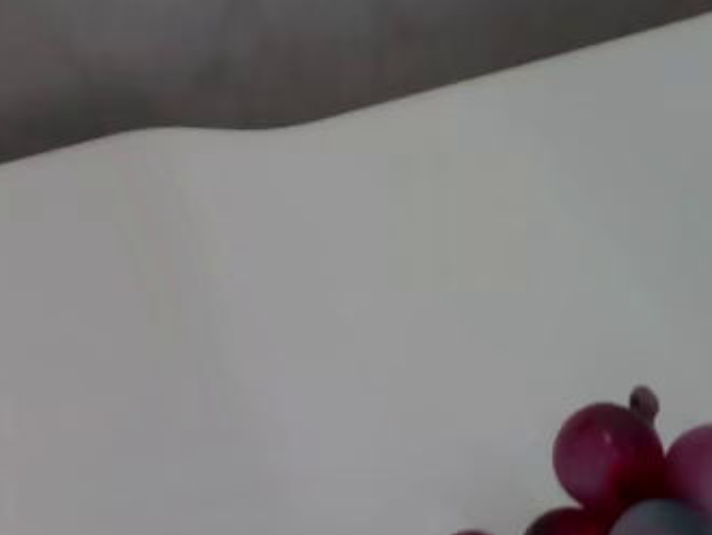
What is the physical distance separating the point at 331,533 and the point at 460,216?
0.365 feet

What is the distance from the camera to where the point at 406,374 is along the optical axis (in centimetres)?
31.1

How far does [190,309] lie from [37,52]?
0.112 m

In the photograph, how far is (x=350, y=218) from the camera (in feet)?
1.182

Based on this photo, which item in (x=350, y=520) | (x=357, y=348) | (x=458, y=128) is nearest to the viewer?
(x=350, y=520)

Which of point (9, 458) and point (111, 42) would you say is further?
point (111, 42)

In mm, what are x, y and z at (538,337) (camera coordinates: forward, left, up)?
(316, -44, -17)

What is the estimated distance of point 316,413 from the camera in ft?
0.998

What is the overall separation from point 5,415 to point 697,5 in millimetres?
276

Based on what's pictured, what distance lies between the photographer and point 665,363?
305 mm

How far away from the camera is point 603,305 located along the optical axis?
1.058 ft

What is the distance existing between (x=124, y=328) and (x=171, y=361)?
1.9cm

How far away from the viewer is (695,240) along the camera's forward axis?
0.338 m

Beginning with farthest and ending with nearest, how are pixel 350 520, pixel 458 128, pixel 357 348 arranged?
pixel 458 128 → pixel 357 348 → pixel 350 520

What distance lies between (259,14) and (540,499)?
0.197 metres

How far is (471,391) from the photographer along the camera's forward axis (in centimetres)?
30.4

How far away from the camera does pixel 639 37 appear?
0.418 meters

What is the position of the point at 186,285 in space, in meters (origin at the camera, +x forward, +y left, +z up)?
(0.345, 0.044, -0.005)

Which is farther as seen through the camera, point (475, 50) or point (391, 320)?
point (475, 50)

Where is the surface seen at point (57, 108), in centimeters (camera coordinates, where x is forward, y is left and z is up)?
(41.2, 9.3, 5.0)

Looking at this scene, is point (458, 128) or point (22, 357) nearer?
point (22, 357)

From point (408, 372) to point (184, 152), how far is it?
12.0 cm

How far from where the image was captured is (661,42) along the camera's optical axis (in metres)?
0.414
